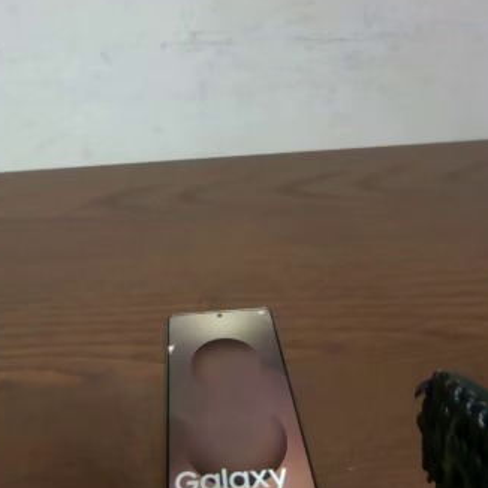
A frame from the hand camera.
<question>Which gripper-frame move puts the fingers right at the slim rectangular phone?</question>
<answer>Move the gripper 19 mm right, 149 mm down and 120 mm forward.</answer>
